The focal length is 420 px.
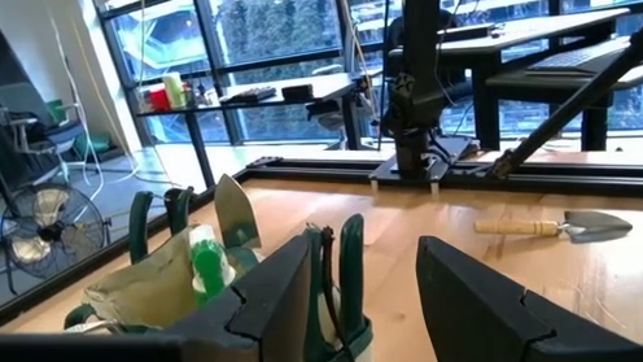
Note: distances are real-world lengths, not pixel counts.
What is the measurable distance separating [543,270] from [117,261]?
23.82 inches

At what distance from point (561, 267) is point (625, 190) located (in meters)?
0.200

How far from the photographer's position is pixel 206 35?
4385 millimetres

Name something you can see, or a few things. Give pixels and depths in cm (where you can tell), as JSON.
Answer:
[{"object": "green spray bottle", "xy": [208, 266]}, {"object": "metal trowel blade", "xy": [235, 208], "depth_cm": 33.8}]

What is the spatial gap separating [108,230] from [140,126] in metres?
2.841

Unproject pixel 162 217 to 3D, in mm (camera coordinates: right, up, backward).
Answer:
(-289, -66, -762)

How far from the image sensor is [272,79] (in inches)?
165.55

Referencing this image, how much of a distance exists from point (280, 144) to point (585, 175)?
3853 mm

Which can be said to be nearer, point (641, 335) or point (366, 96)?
point (641, 335)

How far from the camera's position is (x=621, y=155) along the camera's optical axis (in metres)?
0.633

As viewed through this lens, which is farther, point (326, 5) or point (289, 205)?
point (326, 5)

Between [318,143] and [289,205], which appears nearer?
[289,205]

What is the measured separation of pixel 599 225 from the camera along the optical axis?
1.639ft

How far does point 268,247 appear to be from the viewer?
61.6cm

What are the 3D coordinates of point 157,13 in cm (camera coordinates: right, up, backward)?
(-178.8, 182.3, -455.6)

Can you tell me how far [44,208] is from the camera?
2471 mm

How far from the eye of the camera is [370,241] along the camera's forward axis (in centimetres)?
57.4

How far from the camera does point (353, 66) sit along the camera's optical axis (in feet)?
11.701
